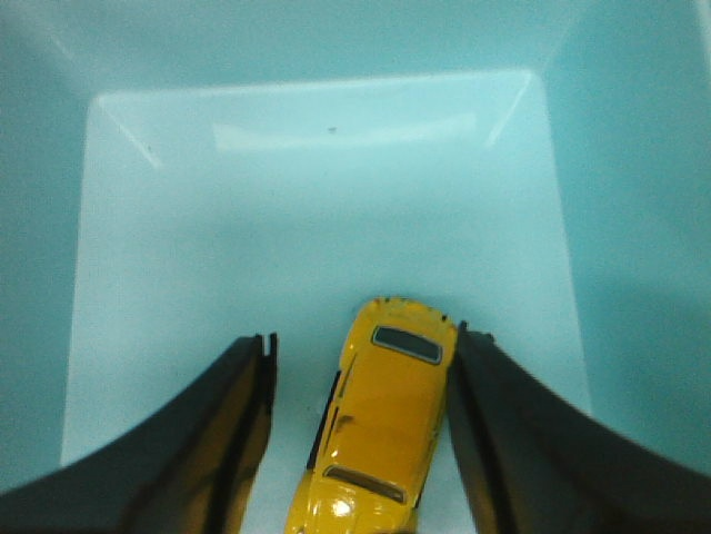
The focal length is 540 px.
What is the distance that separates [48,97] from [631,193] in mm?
232

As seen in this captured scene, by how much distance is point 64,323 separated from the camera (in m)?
0.232

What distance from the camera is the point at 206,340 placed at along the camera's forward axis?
23.7 cm

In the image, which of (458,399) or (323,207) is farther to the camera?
(323,207)

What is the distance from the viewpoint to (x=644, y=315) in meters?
0.191

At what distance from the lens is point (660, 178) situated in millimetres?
180

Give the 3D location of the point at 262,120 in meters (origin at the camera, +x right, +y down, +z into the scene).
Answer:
(-0.045, -0.059, 0.264)

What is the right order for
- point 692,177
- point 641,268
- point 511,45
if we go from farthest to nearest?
1. point 511,45
2. point 641,268
3. point 692,177

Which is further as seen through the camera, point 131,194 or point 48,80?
point 131,194

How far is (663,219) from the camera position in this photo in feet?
0.587

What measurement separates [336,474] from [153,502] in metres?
0.136

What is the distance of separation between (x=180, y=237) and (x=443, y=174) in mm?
126

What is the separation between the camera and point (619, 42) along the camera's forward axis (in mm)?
201

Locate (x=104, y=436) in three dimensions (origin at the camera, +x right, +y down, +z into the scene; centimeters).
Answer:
(-10.4, 8.0, 22.7)

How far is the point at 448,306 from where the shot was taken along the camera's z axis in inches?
9.49

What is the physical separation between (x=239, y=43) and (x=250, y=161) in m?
0.053

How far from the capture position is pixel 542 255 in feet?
0.810

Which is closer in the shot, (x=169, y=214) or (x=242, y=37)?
(x=242, y=37)

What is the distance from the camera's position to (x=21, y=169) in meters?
0.208

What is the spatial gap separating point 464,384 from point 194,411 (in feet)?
0.169

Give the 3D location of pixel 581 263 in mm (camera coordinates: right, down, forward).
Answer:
(97, 9, 236)

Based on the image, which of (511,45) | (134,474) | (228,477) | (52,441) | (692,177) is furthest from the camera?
(511,45)

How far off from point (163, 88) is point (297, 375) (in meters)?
0.149
